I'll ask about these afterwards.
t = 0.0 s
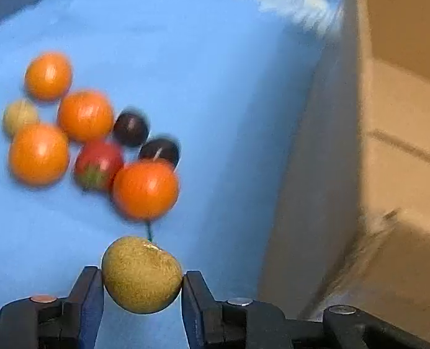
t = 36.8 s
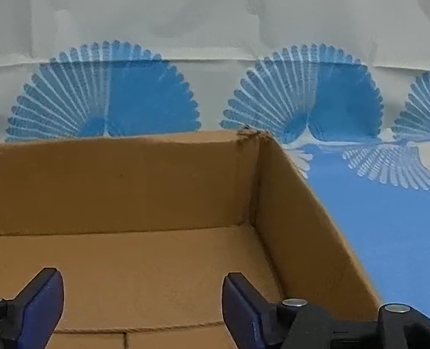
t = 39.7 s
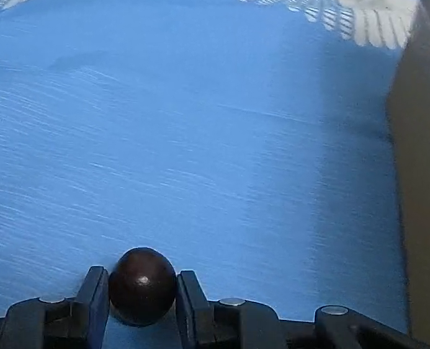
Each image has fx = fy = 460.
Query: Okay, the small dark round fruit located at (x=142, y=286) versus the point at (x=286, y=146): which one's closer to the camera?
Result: the small dark round fruit located at (x=142, y=286)
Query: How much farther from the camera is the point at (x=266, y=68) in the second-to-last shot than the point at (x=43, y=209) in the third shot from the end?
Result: 0.391 m
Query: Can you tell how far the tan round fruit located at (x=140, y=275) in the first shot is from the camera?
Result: 0.139 m
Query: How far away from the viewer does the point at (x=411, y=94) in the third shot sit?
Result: 0.251 m
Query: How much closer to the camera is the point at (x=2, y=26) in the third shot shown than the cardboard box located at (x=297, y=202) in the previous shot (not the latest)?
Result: 0.058 m
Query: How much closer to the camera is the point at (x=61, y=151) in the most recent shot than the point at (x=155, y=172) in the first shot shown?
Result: 0.042 m
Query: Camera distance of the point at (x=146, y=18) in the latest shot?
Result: 0.339 m
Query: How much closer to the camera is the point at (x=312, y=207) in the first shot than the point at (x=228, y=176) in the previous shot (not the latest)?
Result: 0.251 m
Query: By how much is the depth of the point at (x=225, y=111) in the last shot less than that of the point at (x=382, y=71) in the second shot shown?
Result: 0.427 m
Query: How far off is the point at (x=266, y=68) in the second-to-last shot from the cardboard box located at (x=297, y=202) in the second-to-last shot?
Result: 0.348 m
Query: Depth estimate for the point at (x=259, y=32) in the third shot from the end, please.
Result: 0.482 m
